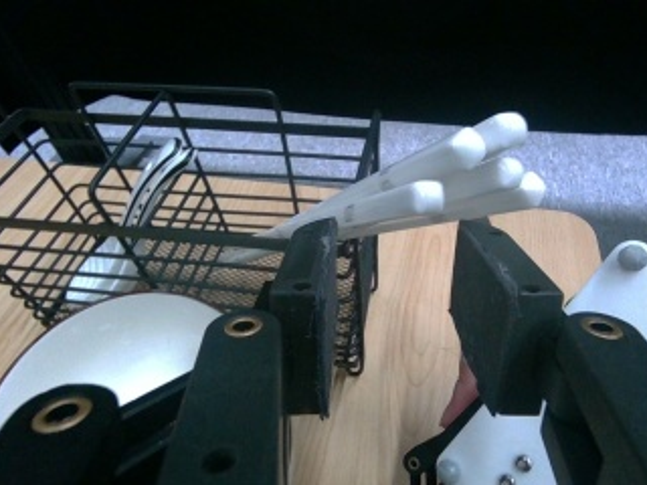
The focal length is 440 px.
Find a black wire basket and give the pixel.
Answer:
(19, 229)

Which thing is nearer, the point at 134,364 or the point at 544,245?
the point at 134,364

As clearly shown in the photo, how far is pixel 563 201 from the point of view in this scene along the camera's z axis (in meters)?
1.198

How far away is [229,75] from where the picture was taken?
1252 mm

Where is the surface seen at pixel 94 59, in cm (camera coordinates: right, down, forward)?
(-66.9, -53.6, 133.2)

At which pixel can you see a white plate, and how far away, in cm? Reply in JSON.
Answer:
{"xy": [98, 342], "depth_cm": 18.8}

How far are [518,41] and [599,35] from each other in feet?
0.565

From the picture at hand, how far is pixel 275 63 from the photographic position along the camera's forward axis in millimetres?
1184

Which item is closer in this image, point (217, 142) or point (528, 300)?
point (528, 300)

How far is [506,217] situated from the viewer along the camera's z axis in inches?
13.62

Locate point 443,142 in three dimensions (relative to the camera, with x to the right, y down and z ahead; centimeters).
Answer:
(2.5, -2.1, 9.0)

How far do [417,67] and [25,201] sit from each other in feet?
3.322

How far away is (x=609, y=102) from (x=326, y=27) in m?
0.731

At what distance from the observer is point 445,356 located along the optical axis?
0.275m

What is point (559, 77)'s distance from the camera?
102.6cm

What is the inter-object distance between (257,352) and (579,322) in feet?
0.166

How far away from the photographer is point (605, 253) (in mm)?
1066

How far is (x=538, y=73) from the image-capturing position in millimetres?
1031

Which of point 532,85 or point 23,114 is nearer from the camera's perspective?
point 23,114
